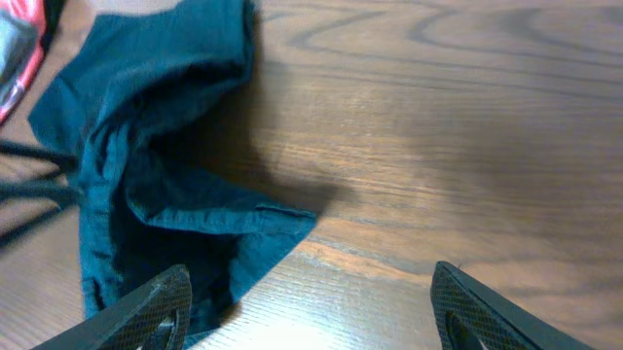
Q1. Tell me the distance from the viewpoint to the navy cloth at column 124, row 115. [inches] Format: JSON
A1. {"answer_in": 10.0}

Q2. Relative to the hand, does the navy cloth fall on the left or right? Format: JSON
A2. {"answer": "left"}

